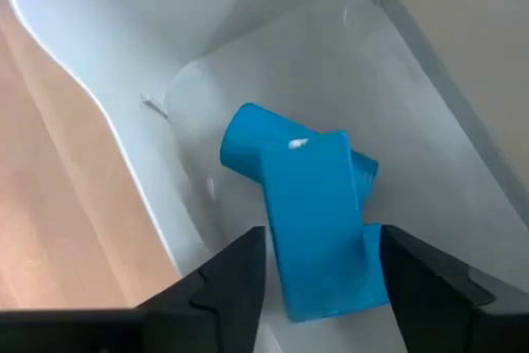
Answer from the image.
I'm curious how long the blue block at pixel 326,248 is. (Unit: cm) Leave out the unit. 5.6
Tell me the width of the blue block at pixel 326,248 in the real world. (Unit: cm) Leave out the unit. 2.9
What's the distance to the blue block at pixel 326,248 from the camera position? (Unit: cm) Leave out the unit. 10.6
